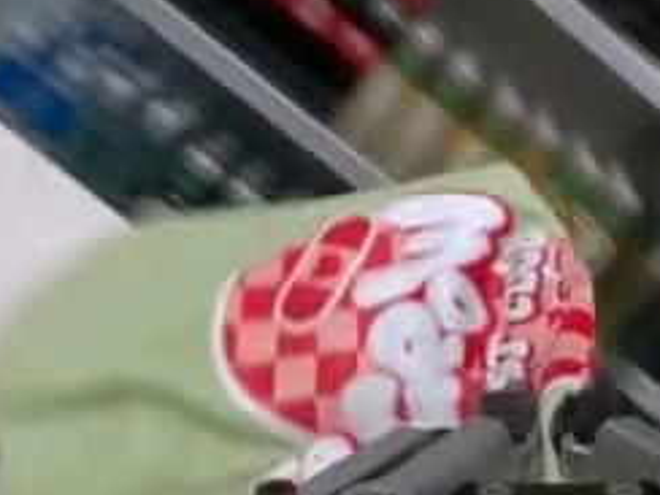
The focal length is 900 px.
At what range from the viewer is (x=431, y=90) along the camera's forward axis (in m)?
1.242

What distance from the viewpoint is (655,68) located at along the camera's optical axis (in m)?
1.173

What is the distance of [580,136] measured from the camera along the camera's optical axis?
135.6cm

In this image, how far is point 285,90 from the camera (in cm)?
125.7

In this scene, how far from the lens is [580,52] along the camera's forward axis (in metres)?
1.447

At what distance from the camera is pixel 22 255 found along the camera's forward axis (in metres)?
0.488

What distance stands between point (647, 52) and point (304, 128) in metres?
0.497

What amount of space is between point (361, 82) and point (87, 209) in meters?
0.750

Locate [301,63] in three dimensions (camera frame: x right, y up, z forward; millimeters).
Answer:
(-36, 260, 1273)

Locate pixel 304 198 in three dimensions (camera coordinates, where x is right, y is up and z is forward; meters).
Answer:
(-0.035, 0.078, 1.443)

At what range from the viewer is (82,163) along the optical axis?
1.330 metres

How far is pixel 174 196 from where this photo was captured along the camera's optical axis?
4.366 ft

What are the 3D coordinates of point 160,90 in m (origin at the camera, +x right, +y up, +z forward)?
(-0.243, 0.234, 1.370)

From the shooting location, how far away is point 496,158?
4.107ft
